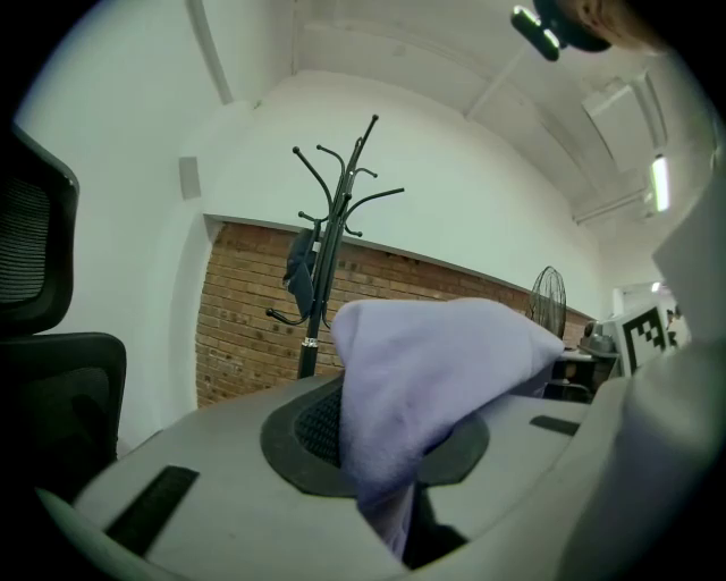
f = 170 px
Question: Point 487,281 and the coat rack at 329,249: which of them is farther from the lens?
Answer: Point 487,281 is further.

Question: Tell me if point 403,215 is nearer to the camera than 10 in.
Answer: nope

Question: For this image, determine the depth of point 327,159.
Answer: Estimated at 807 mm.

